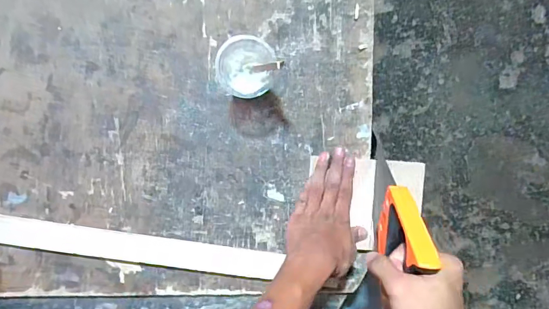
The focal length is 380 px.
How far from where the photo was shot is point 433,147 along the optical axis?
1.325 metres

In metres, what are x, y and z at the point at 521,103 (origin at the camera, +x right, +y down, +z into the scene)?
(0.857, -0.176, 1.334)

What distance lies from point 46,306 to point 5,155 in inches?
8.75

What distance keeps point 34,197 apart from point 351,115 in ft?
1.504

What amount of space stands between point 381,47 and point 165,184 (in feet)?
3.261

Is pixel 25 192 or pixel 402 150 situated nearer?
pixel 25 192

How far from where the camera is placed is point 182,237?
544 mm

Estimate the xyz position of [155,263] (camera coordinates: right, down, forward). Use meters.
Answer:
(-0.166, 0.152, 0.534)

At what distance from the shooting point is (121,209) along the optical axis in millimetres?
538

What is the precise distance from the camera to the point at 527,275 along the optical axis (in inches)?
54.30

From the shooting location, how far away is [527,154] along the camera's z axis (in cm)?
134.0

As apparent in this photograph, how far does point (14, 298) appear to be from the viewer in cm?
54.5

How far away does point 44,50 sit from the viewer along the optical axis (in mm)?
516

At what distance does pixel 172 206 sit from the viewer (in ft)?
1.783

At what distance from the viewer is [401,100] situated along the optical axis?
4.308ft

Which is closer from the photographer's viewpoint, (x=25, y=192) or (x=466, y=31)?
(x=25, y=192)

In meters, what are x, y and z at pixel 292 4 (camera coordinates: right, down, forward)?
(0.025, -0.212, 0.541)

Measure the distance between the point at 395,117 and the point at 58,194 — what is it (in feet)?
3.533

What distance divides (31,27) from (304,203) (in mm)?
431

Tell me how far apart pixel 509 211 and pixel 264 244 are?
1.159 meters

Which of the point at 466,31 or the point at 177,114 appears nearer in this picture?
the point at 177,114
